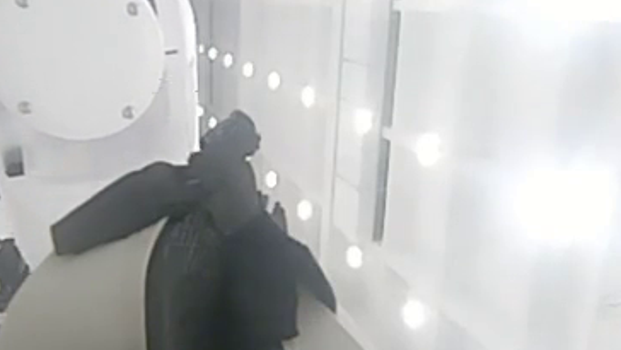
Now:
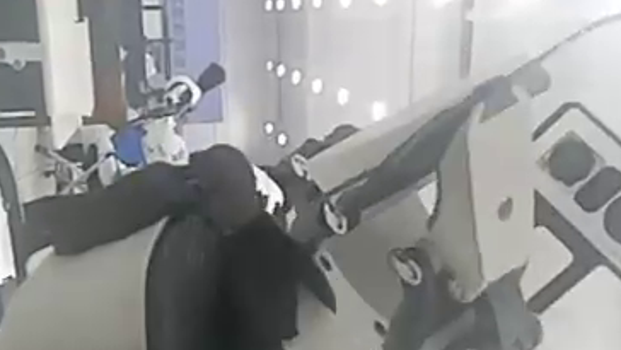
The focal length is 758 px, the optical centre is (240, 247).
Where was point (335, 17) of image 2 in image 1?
[267, 2]
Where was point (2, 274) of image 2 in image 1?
out of view
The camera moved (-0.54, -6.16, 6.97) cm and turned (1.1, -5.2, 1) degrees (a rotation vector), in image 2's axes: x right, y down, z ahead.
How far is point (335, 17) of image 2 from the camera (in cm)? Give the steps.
In image 1: (267, 2)
Lens distortion: small
Corrected for the turn = (267, 2) rotated by (-1.1, 5.2, -1) degrees = (332, 15)
Parallax in x = 332 − 335 = -3 px, too small to triangulate
Depth by eye ≈ 645.5 cm
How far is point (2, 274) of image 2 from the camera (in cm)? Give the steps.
In image 1: out of view, so can't triangulate
Depth by eye ≈ 279.6 cm
